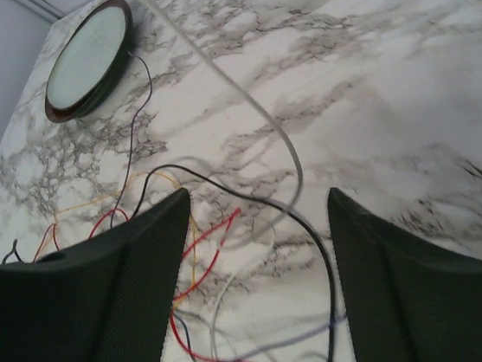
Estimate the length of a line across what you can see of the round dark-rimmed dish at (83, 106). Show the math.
True span ≈ 18.9 cm
Edge pixels: (53, 121), (128, 7)
Span in the image = √((128 - 53)² + (121 - 7)²) = 136 px
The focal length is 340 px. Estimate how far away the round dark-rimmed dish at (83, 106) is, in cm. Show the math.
Depth = focal length · true span / span in the image = 340 · 18.9 / 136 = 47.2 cm
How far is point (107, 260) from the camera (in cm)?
7.3
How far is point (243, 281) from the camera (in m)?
0.235
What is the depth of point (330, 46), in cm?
26.5
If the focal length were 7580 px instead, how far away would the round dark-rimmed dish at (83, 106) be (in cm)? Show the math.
Depth = focal length · true span / span in the image = 7580 · 18.9 / 136 = 1053.4 cm
